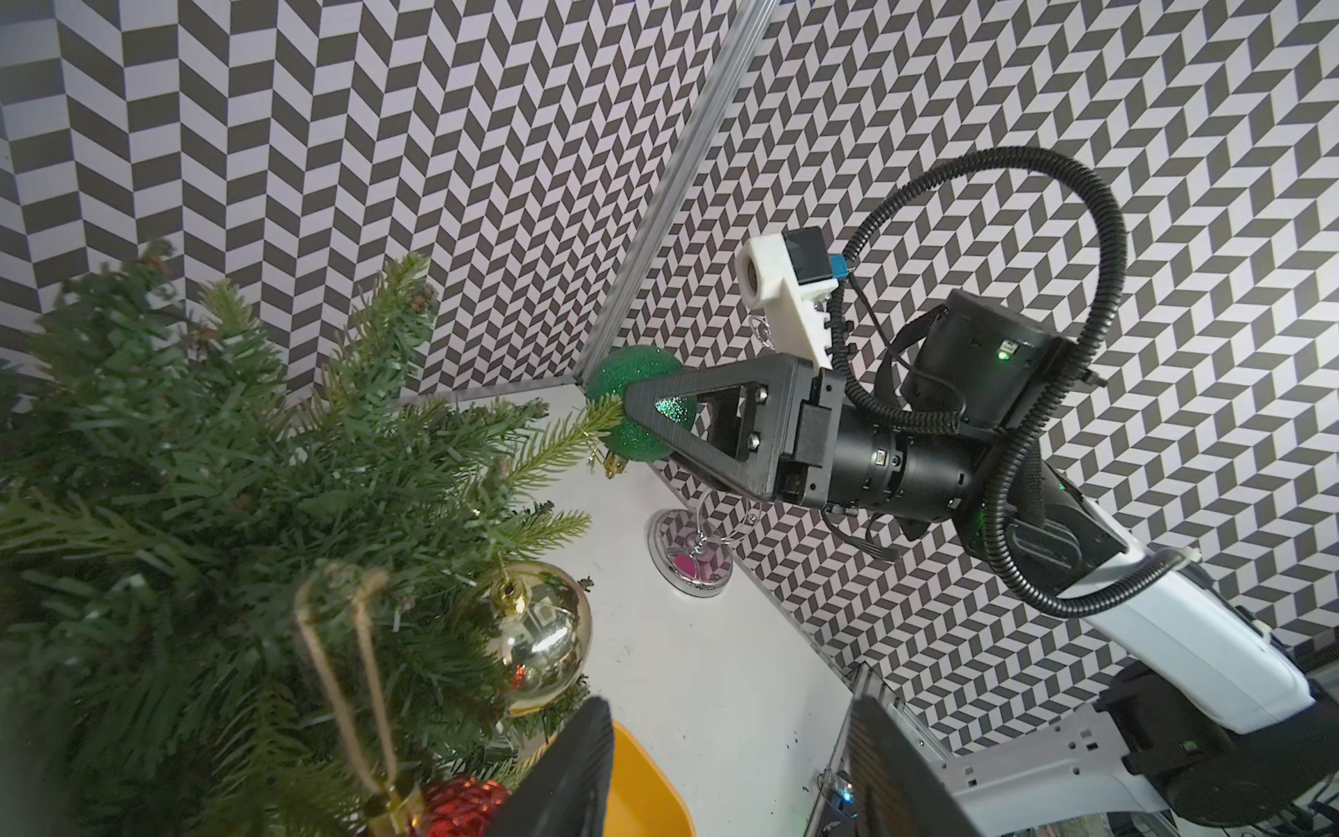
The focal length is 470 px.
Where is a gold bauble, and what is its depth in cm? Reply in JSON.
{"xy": [537, 600], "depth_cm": 17.6}
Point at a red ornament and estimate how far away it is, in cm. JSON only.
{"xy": [467, 800], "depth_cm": 13.0}
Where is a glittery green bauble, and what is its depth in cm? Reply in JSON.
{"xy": [630, 364], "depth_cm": 23.0}
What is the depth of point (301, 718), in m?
0.158
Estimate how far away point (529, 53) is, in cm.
44.5
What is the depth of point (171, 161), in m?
0.325
